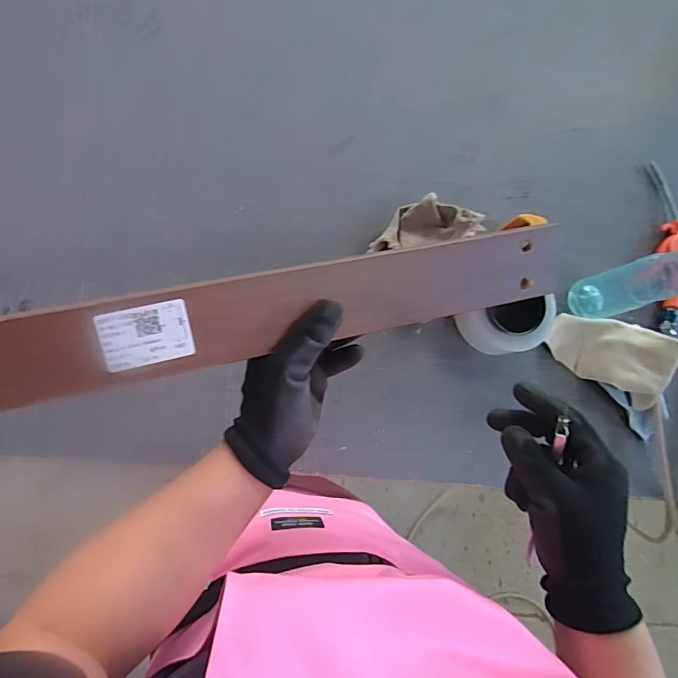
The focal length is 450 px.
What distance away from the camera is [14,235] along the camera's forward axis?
1.782 feet

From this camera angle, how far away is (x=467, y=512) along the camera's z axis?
1.340m

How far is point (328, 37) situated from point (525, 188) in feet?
1.180

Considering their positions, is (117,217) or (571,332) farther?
(571,332)

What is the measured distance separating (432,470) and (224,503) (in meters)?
0.401

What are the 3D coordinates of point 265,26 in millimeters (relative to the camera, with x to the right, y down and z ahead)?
(-107, -434, 652)

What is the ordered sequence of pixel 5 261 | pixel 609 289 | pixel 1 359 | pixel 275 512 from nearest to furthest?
pixel 1 359
pixel 275 512
pixel 5 261
pixel 609 289

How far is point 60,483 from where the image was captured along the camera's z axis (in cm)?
106.9

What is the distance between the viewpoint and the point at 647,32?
80.5 centimetres

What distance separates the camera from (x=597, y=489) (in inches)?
12.65

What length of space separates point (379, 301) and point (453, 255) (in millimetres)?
71

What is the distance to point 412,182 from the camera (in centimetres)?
69.3

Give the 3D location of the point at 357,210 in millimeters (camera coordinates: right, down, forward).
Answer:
(21, -177, 654)

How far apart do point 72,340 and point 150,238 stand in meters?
0.347

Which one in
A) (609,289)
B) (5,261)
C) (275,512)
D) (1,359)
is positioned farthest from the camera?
(609,289)

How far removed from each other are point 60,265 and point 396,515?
3.488ft

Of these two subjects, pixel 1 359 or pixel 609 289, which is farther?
pixel 609 289

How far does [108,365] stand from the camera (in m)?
0.293

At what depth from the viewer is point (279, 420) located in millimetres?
322

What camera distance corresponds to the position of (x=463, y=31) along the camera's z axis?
0.731m

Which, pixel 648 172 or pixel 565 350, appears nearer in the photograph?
pixel 565 350

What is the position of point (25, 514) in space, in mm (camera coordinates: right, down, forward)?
(-813, 455, 1057)

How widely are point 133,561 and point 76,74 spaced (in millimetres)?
633
